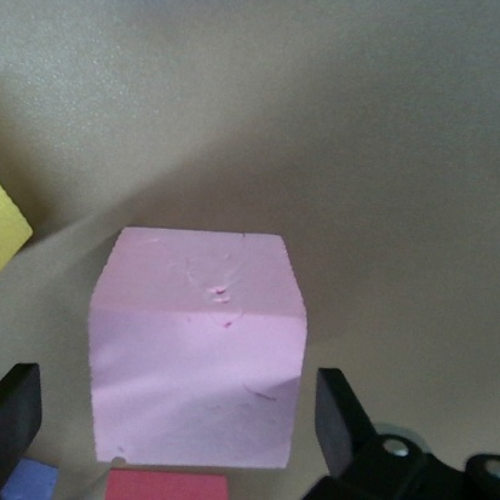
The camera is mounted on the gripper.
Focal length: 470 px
How far sideways, vertically and forward or back is the pale pink block @ (195, 350) from the tool tip?

Should be 0.7 cm to the right, 2.5 cm up and 2.4 cm back.

